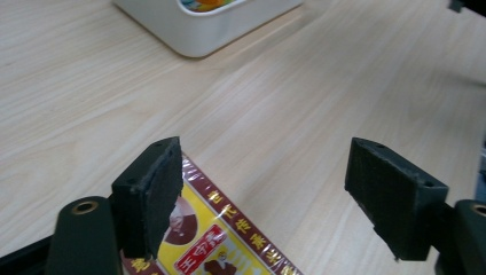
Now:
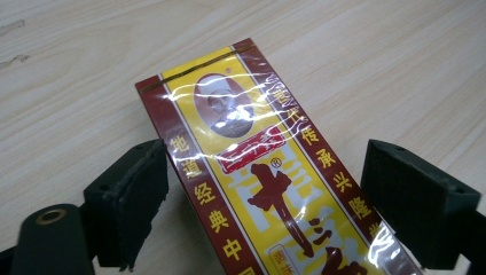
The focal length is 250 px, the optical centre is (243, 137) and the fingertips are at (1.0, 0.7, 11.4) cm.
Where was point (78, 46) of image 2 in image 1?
[20, 171]
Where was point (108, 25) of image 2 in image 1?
[50, 145]
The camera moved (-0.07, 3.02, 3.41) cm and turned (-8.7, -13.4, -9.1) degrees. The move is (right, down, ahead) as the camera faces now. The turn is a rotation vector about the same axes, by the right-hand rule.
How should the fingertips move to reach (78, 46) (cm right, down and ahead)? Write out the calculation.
Same point in image 1: (20, 171)
Lens distortion: small
With the camera's turn undone = (20, 171) rotated by (8.7, 13.4, 9.1) degrees = (109, 105)
Parallax in y = 105 - 46 = 59 px
Pixels from centre = 105 - 137 = -32 px
Depth = (focal length * move down - pixels from centre * move ahead) / parallax = (250 * 3.02 - (-32) * 3.41) / 59 = (755 - (-109.12)) / 59 = 864.12 / 59 = 14.6 cm
Right of the camera = (x - centre x) * depth / focal length = (78 - 243) * 14.6 / 250 = -9.6 cm
Down from the camera = (y - centre y) * depth / focal length = (46 - 137) * 14.6 / 250 = -5.3 cm
Offset = (right, down, depth) - fingertips = (-9.6, -5.3, 14.6) - (1.0, 0.7, 11.4) = (-10.6, -6.0, 3.2) cm
Between the fingers? no
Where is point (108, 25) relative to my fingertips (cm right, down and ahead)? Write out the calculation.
Same point in image 1: (50, 145)
Lens distortion: small
With the camera's turn undone = (50, 145) rotated by (8.7, 13.4, 9.1) degrees = (132, 86)
Parallax in y = 86 - 25 = 61 px
Pixels from centre = 86 - 137 = -51 px
Depth = (focal length * move down - pixels from centre * move ahead) / parallax = (250 * 3.02 - (-51) * 3.41) / 61 = (755 - (-173.91)) / 61 = 928.91 / 61 = 15.2 cm
Right of the camera = (x - centre x) * depth / focal length = (108 - 243) * 15.2 / 250 = -8.2 cm
Down from the camera = (y - centre y) * depth / focal length = (25 - 137) * 15.2 / 250 = -6.8 cm
Offset = (right, down, depth) - fingertips = (-8.2, -6.8, 15.2) - (1.0, 0.7, 11.4) = (-9.2, -7.5, 3.8) cm
Between the fingers? no
